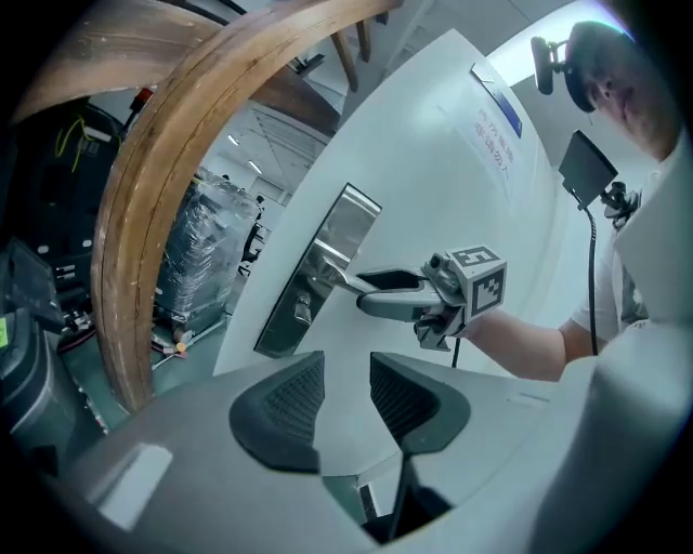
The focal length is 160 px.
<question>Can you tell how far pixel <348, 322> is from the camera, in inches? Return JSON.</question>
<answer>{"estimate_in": 11.4}</answer>
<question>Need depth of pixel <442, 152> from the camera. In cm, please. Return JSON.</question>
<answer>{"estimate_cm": 25.1}</answer>
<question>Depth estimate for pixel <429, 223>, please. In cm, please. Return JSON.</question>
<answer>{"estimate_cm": 28.0}</answer>
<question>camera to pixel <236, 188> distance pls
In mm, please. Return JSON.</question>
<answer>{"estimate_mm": 733}</answer>
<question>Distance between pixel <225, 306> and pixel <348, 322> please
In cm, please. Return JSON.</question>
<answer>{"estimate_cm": 148.4}</answer>
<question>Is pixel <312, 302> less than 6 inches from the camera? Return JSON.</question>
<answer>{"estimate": false}</answer>
